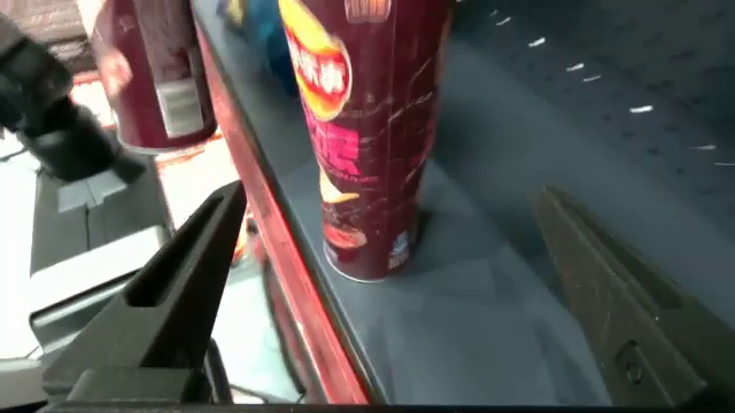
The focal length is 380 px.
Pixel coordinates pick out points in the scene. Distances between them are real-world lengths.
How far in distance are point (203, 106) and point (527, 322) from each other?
0.26 m

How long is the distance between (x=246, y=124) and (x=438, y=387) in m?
0.29

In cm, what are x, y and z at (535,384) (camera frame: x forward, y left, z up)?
(21.2, -9.7, -10.1)

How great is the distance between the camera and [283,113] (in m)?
0.38

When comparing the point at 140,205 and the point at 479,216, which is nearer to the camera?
the point at 479,216

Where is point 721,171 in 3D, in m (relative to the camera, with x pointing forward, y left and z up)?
(0.263, -0.252, 0.026)

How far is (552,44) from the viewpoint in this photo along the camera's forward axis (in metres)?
0.34

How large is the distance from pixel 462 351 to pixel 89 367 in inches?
8.02

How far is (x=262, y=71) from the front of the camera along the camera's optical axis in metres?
0.43

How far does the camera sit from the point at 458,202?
0.990 ft

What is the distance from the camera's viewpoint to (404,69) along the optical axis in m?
0.14

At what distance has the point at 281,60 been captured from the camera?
387 mm

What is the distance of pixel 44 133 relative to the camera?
0.42 meters

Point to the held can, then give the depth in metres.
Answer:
(149, 69), 0.220 metres

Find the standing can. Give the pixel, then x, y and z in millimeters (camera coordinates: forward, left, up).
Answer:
[368, 138], at (163, -1, 30)

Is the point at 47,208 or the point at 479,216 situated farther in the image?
the point at 47,208

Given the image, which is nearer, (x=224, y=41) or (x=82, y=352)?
(x=82, y=352)

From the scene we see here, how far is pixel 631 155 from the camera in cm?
31.3

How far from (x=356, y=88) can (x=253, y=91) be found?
0.30m
